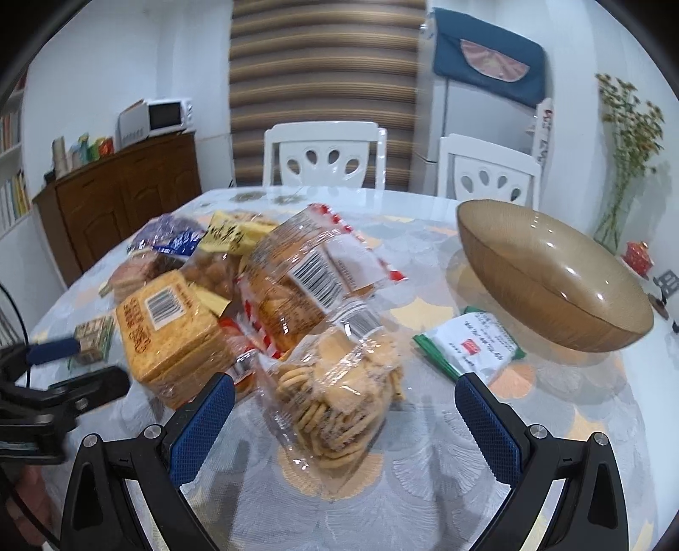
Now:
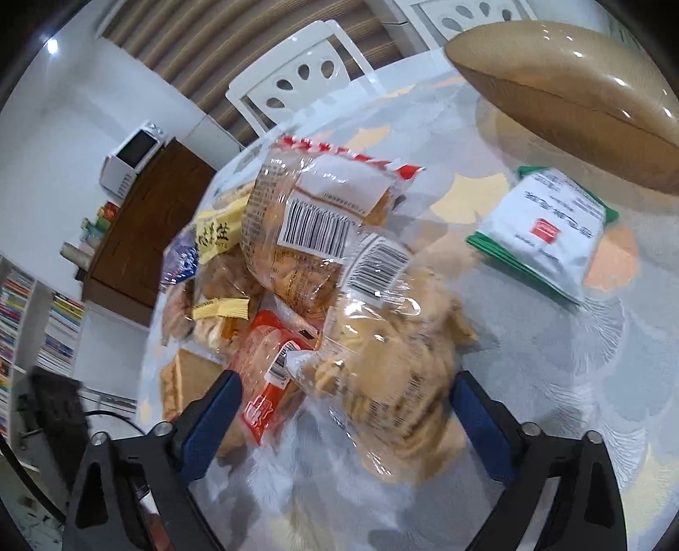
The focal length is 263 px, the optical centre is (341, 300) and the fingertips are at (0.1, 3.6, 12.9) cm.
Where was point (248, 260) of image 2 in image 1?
[243, 272]
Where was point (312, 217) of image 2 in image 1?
[321, 271]
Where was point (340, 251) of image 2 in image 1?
[328, 303]
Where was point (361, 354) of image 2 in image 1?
[333, 368]
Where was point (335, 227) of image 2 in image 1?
[333, 287]
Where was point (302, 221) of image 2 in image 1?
[314, 269]
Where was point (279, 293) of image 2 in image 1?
[265, 309]
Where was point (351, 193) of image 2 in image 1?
[357, 270]
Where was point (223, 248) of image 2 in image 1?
[232, 250]
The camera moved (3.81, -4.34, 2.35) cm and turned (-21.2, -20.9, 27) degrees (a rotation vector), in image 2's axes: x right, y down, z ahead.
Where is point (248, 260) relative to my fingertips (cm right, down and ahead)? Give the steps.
In image 1: (243, 272)
Lens distortion: small
Without the rotation = (243, 272) rotated by (21.2, 20.9, -27) degrees = (312, 202)
Disparity in x = 312 - 248 = 64 px
Pixels from centre = 312 - 341 = -29 px
Depth = (focal length * move right - pixels from centre * move ahead) / disparity = (263 * 3.81 - (-29) * 2.35) / 64 = (1002.03 - (-68.15)) / 64 = 1070.18 / 64 = 16.7 cm
Right of the camera ~ -6.3 cm
Down from the camera ~ -2.7 cm
From the fingertips = (right, down, depth) - fingertips = (-6.3, -2.7, 16.7) - (0.1, 3.6, 12.9) = (-6.4, -6.3, 3.8) cm
Is that point where the fingertips would close? no
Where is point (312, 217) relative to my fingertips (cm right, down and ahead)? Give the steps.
In image 1: (321, 271)
Lens distortion: small
Without the rotation = (321, 271) rotated by (21.2, 20.9, -27) degrees = (381, 154)
Disparity in x = 381 - 312 = 69 px
Pixels from centre = 381 - 341 = 40 px
Depth = (focal length * move right - pixels from centre * move ahead) / disparity = (263 * 3.81 - 40 * 2.35) / 69 = (1002.03 - 94) / 69 = 908.03 / 69 = 13.2 cm
Right of the camera ~ -1.5 cm
Down from the camera ~ -4.3 cm
From the fingertips = (right, down, depth) - fingertips = (-1.5, -4.3, 13.2) - (0.1, 3.6, 12.9) = (-1.6, -7.9, 0.3) cm
Is that point where the fingertips would close? no
